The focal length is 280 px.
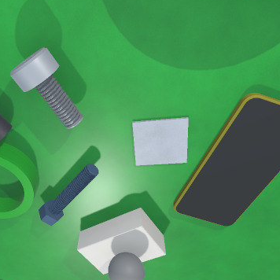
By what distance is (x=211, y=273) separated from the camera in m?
0.42

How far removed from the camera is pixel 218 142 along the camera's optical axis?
287mm

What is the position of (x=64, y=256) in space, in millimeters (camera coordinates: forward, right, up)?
(395, -110, -169)

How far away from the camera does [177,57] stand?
0.25 metres

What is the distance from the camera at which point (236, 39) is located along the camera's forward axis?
0.24 meters

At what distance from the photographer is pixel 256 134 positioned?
283 mm

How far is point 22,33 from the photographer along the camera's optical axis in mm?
227

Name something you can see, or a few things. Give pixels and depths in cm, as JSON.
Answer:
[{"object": "phone", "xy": [246, 158], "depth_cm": 29.8}, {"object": "ball", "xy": [126, 272], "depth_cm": 31.0}, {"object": "bolt", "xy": [48, 88], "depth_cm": 22.8}, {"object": "tile", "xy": [160, 141], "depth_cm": 29.0}]

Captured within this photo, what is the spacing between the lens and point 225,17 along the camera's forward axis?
0.23 meters

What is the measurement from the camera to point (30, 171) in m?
0.29

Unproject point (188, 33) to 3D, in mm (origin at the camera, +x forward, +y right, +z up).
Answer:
(237, 38, 87)
